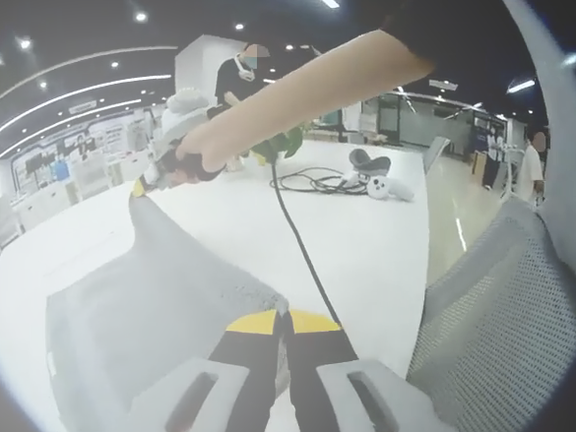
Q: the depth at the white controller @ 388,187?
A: 510 mm.
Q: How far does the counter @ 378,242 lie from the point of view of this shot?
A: 350 mm.
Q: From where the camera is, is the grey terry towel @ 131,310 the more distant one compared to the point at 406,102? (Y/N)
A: N.
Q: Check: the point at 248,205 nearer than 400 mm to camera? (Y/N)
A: N.
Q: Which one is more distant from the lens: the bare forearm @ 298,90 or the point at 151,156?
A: The point at 151,156.
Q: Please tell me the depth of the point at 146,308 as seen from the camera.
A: 209 mm.
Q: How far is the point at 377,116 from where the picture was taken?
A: 5192 mm.
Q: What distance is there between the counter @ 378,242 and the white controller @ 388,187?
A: 228 mm.
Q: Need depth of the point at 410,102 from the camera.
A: 4606 mm.
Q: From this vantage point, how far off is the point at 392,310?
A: 215 mm.
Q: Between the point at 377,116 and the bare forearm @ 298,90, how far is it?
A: 6297 mm.
